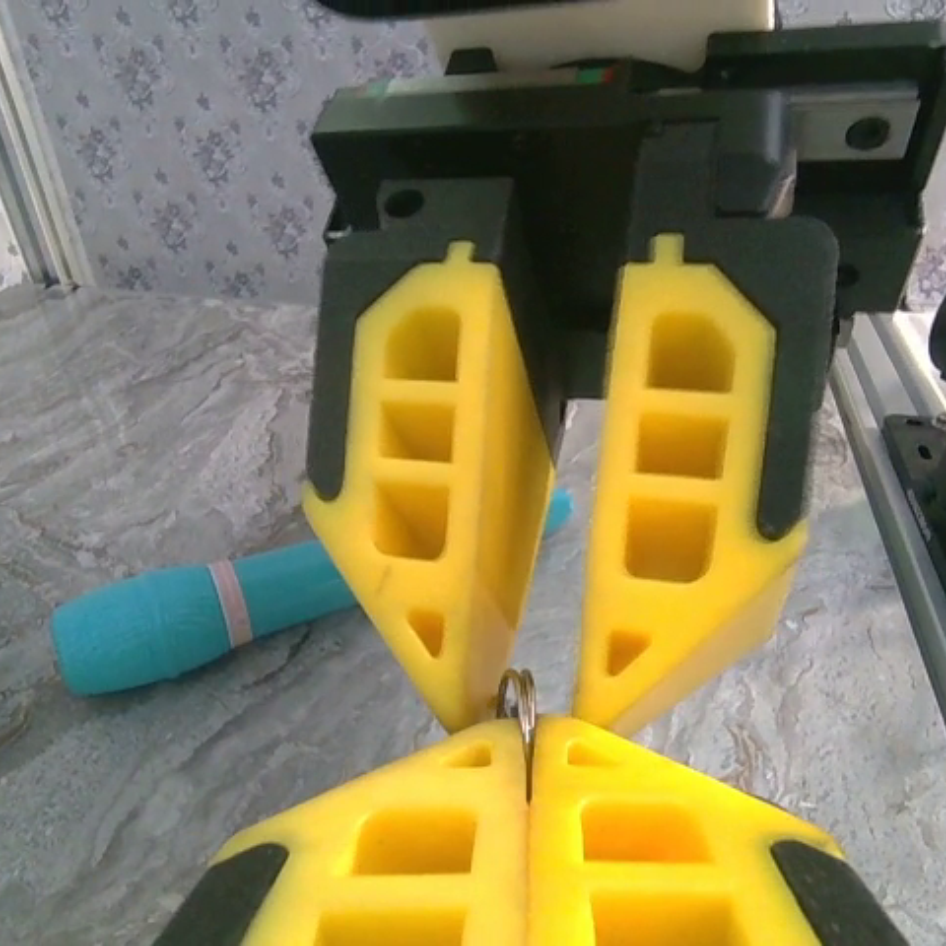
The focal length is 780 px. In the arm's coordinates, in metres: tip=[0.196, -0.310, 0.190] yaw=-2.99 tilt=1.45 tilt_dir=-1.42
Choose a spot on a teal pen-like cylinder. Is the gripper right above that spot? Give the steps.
Teal pen-like cylinder: pixel (207, 621)
Spot straight below the gripper: below the image
Gap right in the image ~ -0.128 m
Gap up in the image ~ 0.168 m
Image right, in the arm's axes = (cos(yaw), sin(yaw)) = (cos(-2.99), sin(-2.99)) = (-0.989, -0.151)
Image up, in the arm's axes = (-sin(yaw), cos(yaw)) = (0.151, -0.989)
Move = gap right * image right + gap up * image up = -0.128 * (-0.989, -0.151) + 0.168 * (0.151, -0.989) = (0.152, -0.147) m
New position = tip + move = (0.196, -0.310) + (0.152, -0.147) = (0.348, -0.457) m
Length of the move = sqrt(0.152**2 + (-0.147)**2) = 0.211 m
Lined up (within 0.02 m)? 0.211 >= 0.02, so no
